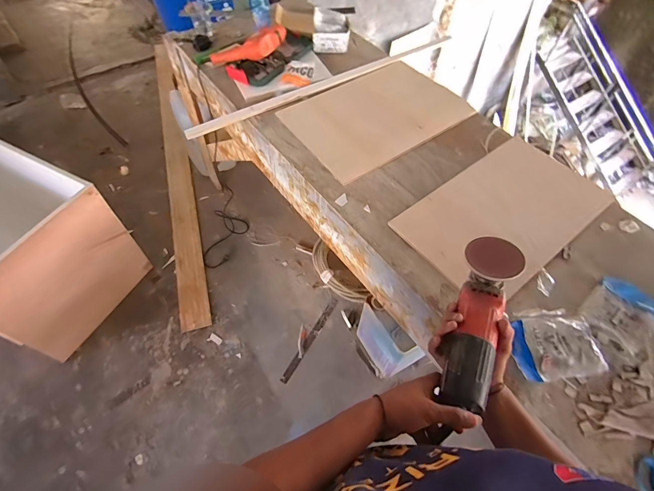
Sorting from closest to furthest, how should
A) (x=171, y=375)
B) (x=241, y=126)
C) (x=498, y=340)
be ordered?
(x=498, y=340) < (x=241, y=126) < (x=171, y=375)

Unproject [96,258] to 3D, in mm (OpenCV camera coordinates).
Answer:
(-897, 50, 1376)

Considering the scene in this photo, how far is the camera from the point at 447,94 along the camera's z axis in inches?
43.84

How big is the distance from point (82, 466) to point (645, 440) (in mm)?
1637

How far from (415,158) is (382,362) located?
31.88 inches

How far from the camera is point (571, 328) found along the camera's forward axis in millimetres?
698

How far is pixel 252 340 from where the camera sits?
59.72 inches

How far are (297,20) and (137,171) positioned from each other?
1.35m

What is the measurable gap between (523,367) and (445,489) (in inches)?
18.94

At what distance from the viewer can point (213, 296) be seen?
1604 millimetres

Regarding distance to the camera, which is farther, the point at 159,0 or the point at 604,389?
the point at 159,0

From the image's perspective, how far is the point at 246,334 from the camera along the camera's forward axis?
5.012 feet

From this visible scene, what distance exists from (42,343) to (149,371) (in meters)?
0.39

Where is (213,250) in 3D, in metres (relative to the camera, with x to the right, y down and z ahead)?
(-0.551, 0.026, 1.715)

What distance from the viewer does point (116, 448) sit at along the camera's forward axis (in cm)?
130.4

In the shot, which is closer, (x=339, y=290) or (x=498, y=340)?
(x=498, y=340)

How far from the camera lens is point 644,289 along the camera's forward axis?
794 millimetres

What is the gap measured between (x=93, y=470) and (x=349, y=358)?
1.01m

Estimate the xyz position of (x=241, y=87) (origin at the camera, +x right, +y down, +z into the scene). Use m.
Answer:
(-0.277, -0.508, 1.139)

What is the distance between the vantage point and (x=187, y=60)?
1.31m

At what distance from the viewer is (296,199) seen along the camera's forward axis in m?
1.06

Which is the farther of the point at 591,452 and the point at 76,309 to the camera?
the point at 76,309

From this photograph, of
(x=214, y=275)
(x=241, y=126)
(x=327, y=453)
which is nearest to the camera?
(x=327, y=453)
